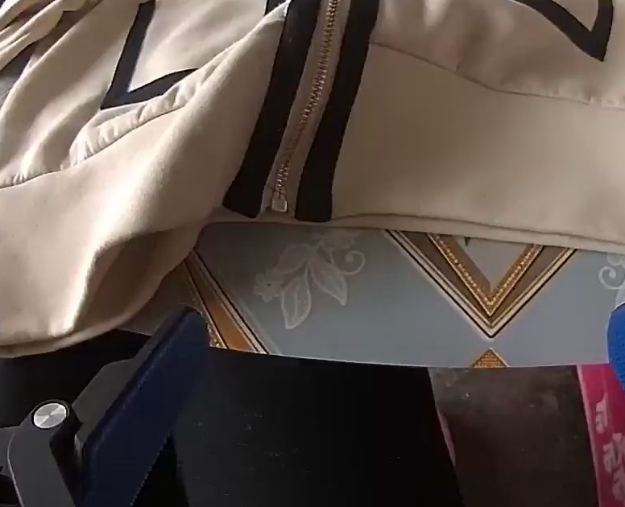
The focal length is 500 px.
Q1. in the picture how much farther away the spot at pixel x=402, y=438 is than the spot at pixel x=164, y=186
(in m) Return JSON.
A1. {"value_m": 0.064}

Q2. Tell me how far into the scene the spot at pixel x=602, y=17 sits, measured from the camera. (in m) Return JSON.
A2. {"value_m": 0.237}

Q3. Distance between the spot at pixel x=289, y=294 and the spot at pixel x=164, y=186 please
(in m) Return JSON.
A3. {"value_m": 0.066}

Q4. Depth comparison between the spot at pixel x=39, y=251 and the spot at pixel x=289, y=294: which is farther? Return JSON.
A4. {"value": "spot at pixel x=39, y=251"}

